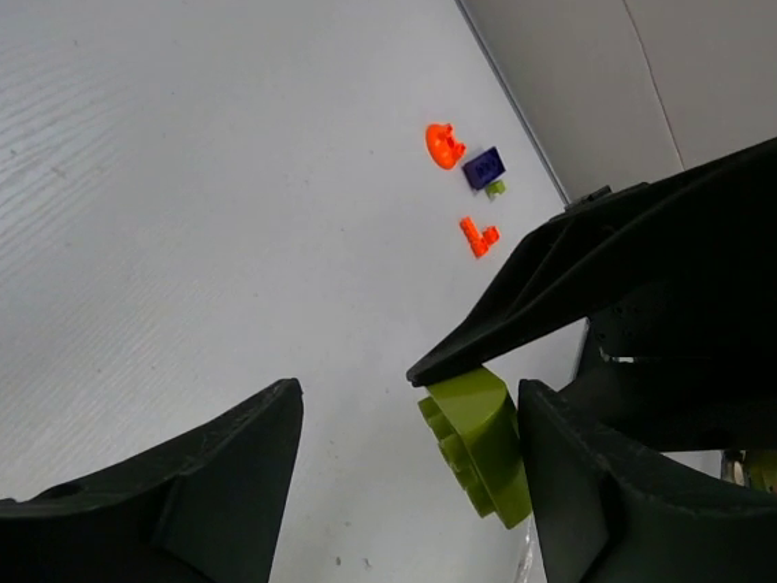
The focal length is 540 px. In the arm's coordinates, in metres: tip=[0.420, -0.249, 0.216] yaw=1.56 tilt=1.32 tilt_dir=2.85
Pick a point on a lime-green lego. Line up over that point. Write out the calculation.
Lime-green lego: at (469, 412)
Where the gripper would land: (136, 441)
Gap right in the picture ≈ 0.008 m
Gap up in the picture ≈ -0.007 m (measured in the arm's xy plane; from this camera angle, the point appears above the landing spot)
Picture right, in the arm's axes = (cos(yaw), sin(yaw)) = (cos(1.56), sin(1.56)) = (0.011, 1.000)
Picture up, in the arm's axes = (-sin(yaw), cos(yaw)) = (-1.000, 0.011)
Move = gap right · picture right + gap up · picture up = 0.008 · (0.011, 1.000) + (-0.007) · (-1.000, 0.011) = (0.007, 0.008) m
New position = tip + move = (0.420, -0.249) + (0.007, 0.008) = (0.427, -0.241) m
Length of the move = √(0.007² + 0.008²) = 0.011 m
Lined up to begin with (within 0.02 m)? 0.011 < 0.02, so yes
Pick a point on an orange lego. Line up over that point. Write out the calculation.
Orange lego: at (445, 149)
Where the gripper would land: (136, 441)
Gap right in the picture ≈ 0.244 m
Gap up in the picture ≈ 0.305 m
Picture right, in the arm's axes = (cos(yaw), sin(yaw)) = (cos(1.56), sin(1.56)) = (0.011, 1.000)
Picture up, in the arm's axes = (-sin(yaw), cos(yaw)) = (-1.000, 0.011)
Move = gap right · picture right + gap up · picture up = 0.244 · (0.011, 1.000) + 0.305 · (-1.000, 0.011) = (-0.302, 0.247) m
New position = tip + move = (0.420, -0.249) + (-0.302, 0.247) = (0.118, -0.002) m
Length of the move = √((-0.302)² + 0.247²) = 0.390 m
Lined up to begin with (within 0.02 m)? 0.390 ≥ 0.02, so no
